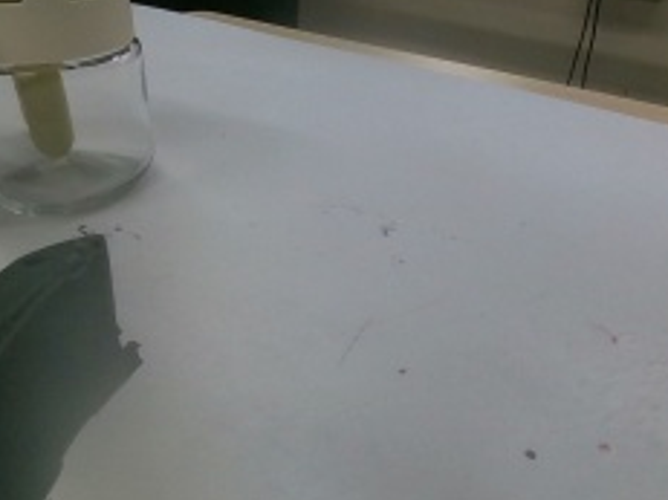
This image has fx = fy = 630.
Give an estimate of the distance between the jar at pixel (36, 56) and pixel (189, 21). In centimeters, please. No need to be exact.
37 cm
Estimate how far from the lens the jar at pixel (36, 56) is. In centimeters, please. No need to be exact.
24 cm
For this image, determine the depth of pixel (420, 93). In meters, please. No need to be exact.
0.43 m
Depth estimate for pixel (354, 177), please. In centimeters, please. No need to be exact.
32 cm
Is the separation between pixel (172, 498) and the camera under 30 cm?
Yes
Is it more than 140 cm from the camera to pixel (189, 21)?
No
